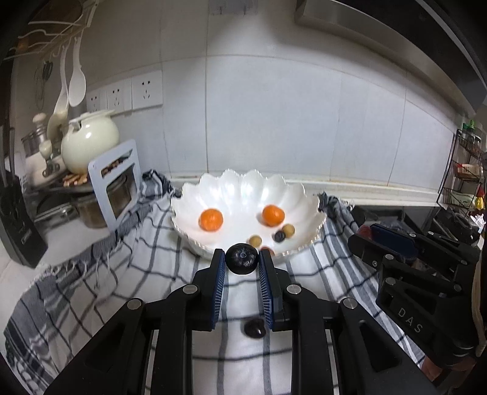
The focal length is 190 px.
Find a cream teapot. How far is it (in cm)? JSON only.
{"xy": [90, 141], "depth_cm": 27.3}
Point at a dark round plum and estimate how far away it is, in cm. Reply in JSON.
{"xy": [242, 263], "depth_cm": 11.7}
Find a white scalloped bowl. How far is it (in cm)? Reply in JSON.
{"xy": [243, 188], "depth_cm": 45.3}
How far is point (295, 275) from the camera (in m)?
0.28
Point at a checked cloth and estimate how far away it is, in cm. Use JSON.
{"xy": [122, 267], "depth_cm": 26.3}
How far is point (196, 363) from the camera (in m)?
0.16
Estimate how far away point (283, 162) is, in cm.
46.9
